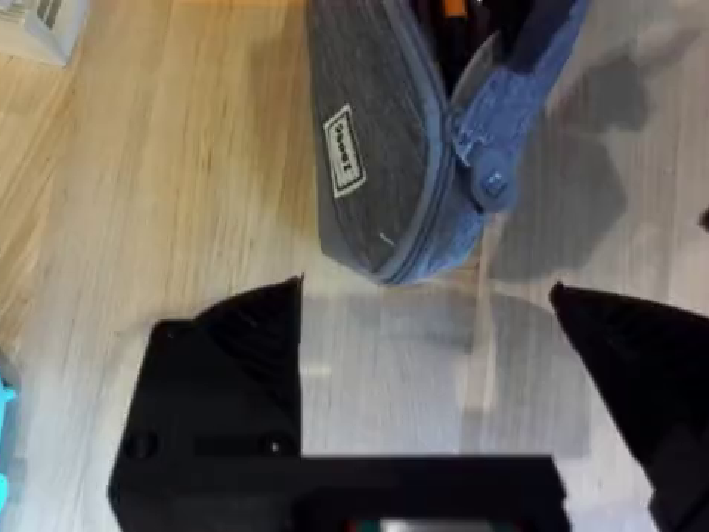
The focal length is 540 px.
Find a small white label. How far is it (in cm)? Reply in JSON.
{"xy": [346, 164], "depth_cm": 23.9}
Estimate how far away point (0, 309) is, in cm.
28.7
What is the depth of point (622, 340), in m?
0.18
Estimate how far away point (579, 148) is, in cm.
27.9
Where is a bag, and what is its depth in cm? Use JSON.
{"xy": [421, 138], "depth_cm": 19.7}
